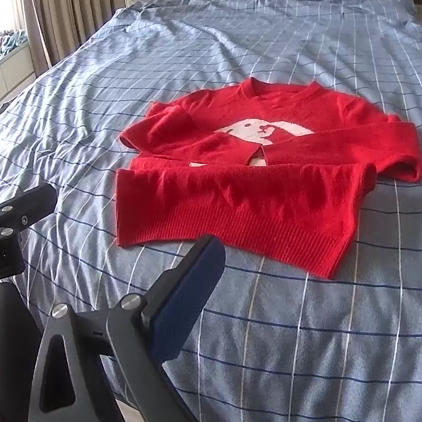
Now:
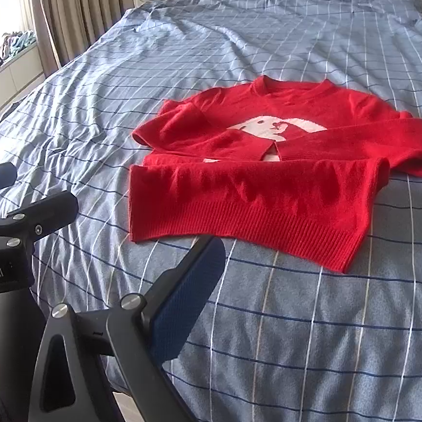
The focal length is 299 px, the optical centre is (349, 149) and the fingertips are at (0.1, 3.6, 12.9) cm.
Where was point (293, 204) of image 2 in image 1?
[279, 209]
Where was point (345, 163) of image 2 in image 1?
[332, 167]
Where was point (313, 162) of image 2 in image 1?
[299, 166]
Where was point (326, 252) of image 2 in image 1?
[313, 258]
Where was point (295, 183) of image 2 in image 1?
[282, 188]
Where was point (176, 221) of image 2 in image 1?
[162, 226]
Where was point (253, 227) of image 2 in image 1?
[239, 233]
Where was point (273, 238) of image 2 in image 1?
[259, 244]
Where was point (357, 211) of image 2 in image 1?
[343, 216]
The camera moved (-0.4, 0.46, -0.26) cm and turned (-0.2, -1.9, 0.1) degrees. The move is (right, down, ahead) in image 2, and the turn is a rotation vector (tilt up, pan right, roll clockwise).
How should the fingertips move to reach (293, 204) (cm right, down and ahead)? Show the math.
In image 1: (279, 209)
Lens distortion: small
Corrected for the turn = (279, 209) rotated by (0.2, 1.9, -0.1) degrees = (290, 208)
Shift in y = 208 - 204 = 4 px, too small to triangulate
Depth by eye ≈ 33.6 cm
Right of the camera ≈ -6.5 cm
Down from the camera ≈ 6.3 cm
Offset = (right, down, depth) - fingertips = (-6.5, 6.3, 33.6) - (0.1, 3.6, 12.9) = (-6.6, 2.7, 20.7) cm
Between the fingers? no
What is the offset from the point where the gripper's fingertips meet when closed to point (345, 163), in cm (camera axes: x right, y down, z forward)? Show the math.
In image 1: (332, 167)
Lens distortion: small
Corrected for the turn = (332, 167) rotated by (0.2, 1.9, -0.1) degrees = (342, 166)
Shift in x = 342 - 345 = -3 px, too small to triangulate
Depth by eye ≈ 35.6 cm
Right of the camera = (x - centre x) × depth / focal length = (345 - 349) × 35.6 / 299 = -0.5 cm
Down from the camera = (y - centre y) × depth / focal length = (163 - 149) × 35.6 / 299 = 1.7 cm
Offset = (right, down, depth) - fingertips = (-0.5, 1.7, 35.6) - (0.1, 3.6, 12.9) = (-0.6, -1.9, 22.7) cm
Between the fingers? no
